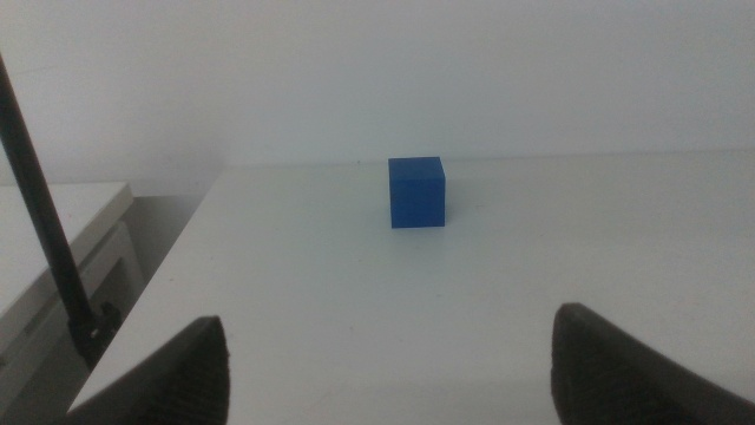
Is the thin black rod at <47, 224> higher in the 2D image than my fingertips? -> Yes
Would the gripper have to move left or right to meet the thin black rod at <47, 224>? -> Left
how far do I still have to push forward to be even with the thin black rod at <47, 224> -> About 32.6 cm
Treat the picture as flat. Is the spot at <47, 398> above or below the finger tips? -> Below
